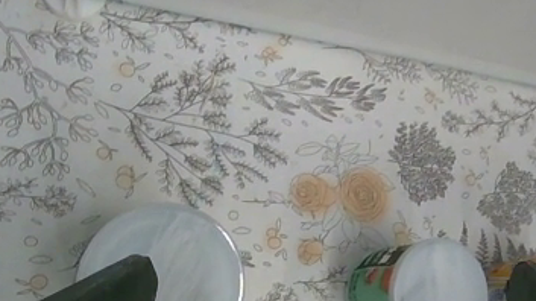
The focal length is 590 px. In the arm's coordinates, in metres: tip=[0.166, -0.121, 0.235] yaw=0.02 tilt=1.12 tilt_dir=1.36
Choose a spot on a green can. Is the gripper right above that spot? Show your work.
Green can: at (418, 294)
Spot straight below the gripper: (197, 292)
Error right in the picture ≈ 0.133 m
Error up in the picture ≈ 0.002 m
Picture right, in the arm's axes = (cos(yaw), sin(yaw)) = (cos(0.02), sin(0.02)) = (1.000, 0.020)
Picture up, in the arm's axes = (-sin(yaw), cos(yaw)) = (-0.020, 1.000)
Move = error right × picture right + error up × picture up = 0.133 × (1.000, 0.020) + 0.002 × (-0.020, 1.000) = (0.133, 0.005) m
Target = tip + move = (0.166, -0.121) + (0.133, 0.005) = (0.299, -0.116) m
Distance to move = √(0.133² + 0.005²) = 0.133 m
Lined up (within 0.02 m)? 0.133 ≥ 0.02, so no
